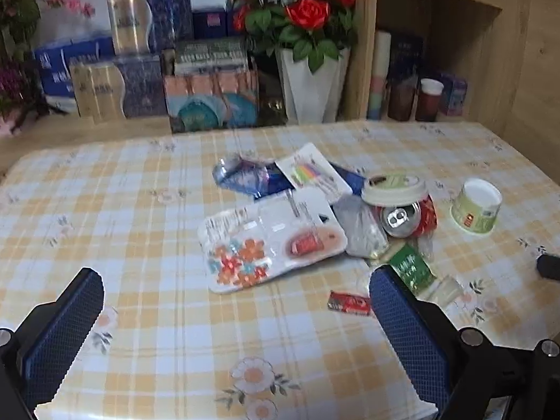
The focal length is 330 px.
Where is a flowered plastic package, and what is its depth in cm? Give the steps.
Location: (284, 232)
Endpoints: (205, 259), (335, 217)
Span in the image = √((335 - 205)² + (259 - 217)²) = 137 px
Real span ≈ 16.3 cm
Depth = focal length · real span / span in the image = 330 · 16.3 / 137 = 39.3 cm
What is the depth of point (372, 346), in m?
0.278
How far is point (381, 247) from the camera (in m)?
0.359
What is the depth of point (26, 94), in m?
0.864
